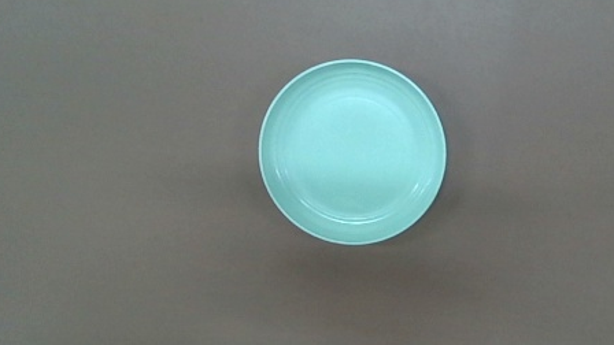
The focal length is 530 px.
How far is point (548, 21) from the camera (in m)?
0.55
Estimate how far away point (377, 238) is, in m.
0.58
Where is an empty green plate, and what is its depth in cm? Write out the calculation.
Pixel: (352, 154)
Opposite edges: (267, 110), (437, 194)
Apparent size = √((437 - 267)² + (194 - 110)²) = 190 px
Actual size ≈ 20.0 cm
Distance = focal length · actual size / apparent size = 530 · 20.0 / 190 = 55.8 cm
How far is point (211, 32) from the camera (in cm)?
56.4
